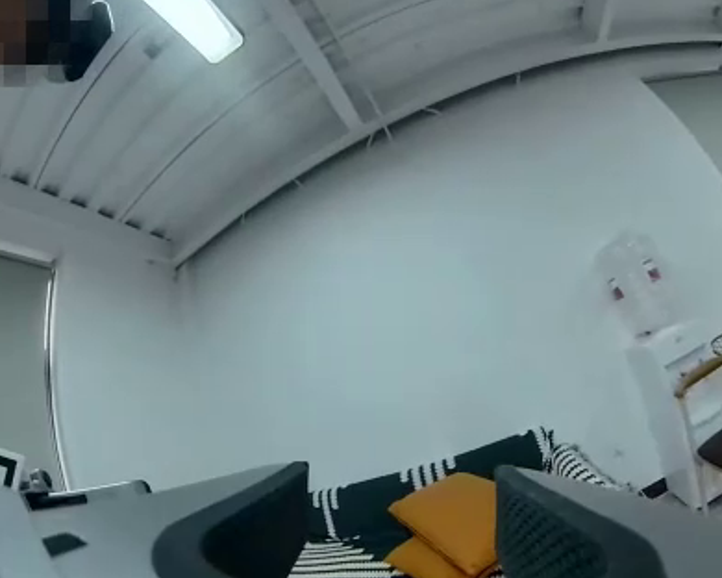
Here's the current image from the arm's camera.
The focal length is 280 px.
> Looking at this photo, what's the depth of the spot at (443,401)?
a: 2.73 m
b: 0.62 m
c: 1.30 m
c
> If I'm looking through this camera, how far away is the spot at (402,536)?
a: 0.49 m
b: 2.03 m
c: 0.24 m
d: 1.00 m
d
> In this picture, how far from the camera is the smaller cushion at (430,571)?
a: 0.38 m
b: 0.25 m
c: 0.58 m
c
